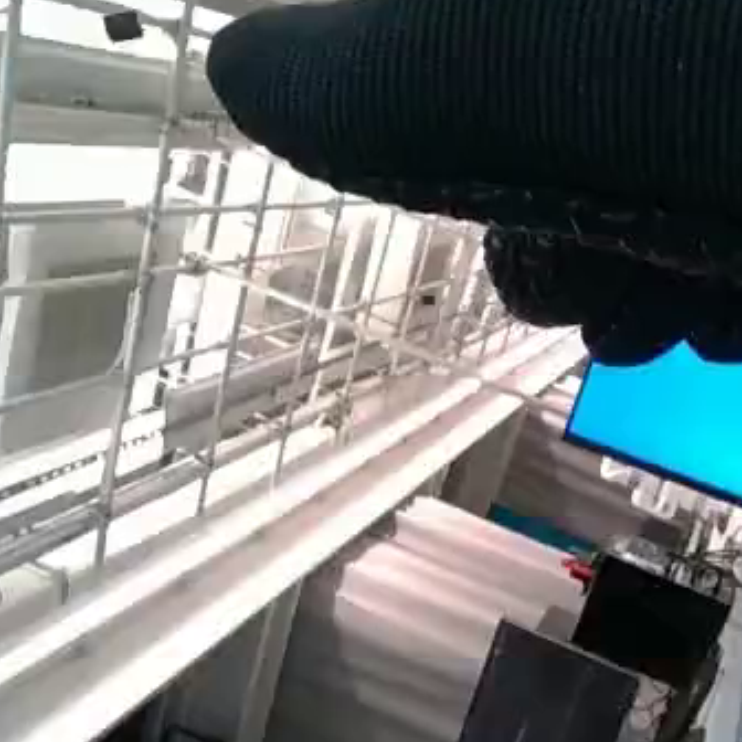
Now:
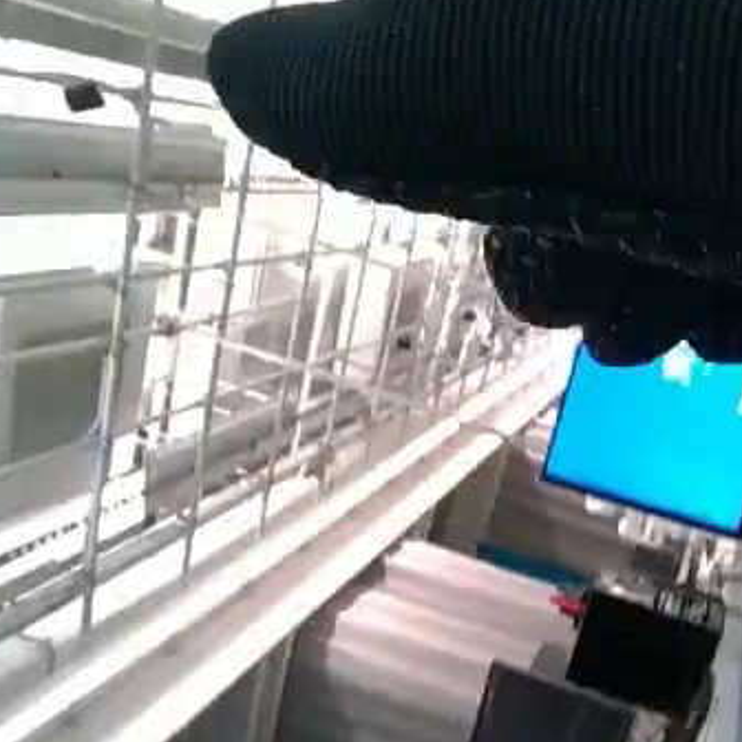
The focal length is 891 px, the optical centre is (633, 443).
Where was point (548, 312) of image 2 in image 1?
on the gripper
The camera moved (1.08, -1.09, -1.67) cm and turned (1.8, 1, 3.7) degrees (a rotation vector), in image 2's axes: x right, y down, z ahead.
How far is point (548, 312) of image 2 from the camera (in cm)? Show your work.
Same point in image 1: it moves with the camera, so can't triangulate
Estimated depth ≈ 11.2 cm
